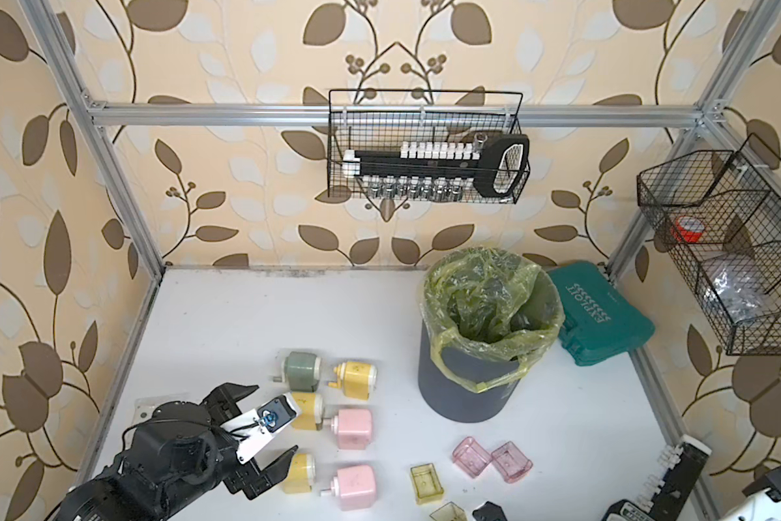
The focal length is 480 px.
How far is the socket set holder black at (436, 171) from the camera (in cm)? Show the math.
Physical size ≈ 11.3 cm
Edges: (435, 141), (438, 201)
Size in the image = √((438 − 435)² + (201 − 141)²) = 60 px
Depth = focal length × physical size ÷ size in the image = 480 × 11.3 ÷ 60 = 90.4 cm
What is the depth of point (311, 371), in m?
0.95
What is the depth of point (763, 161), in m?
0.81
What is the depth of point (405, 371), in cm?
101.8
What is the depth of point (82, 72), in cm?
88.7
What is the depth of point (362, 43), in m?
0.84
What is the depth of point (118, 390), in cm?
105.6
